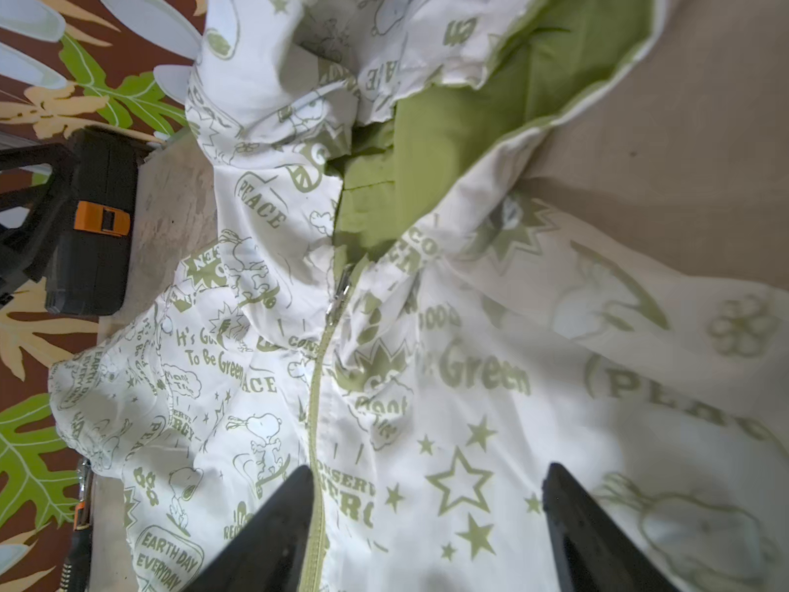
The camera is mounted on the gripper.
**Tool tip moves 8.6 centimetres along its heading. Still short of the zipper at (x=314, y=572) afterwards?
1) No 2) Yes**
1)

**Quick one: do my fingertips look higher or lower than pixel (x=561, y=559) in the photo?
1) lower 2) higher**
2)

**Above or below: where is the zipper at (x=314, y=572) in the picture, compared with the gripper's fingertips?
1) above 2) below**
2)

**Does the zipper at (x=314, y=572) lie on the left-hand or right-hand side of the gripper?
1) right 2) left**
2)

